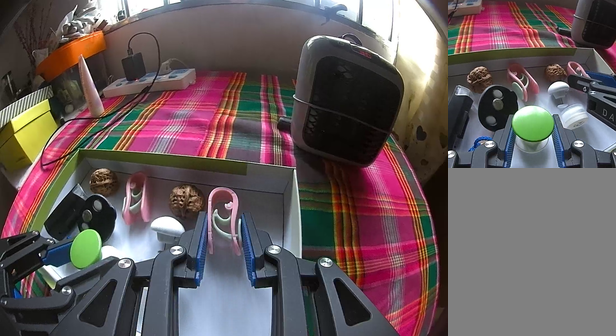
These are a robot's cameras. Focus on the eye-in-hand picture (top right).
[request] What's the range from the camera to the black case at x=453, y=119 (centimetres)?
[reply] Approximately 9.6 cm.
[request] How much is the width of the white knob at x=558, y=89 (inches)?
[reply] Approximately 0.8 in.
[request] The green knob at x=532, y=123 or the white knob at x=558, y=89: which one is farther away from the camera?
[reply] The white knob.
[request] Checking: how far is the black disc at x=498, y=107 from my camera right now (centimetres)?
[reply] Approximately 11.9 cm.
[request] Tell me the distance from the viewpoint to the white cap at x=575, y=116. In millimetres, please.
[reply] Approximately 122 mm.
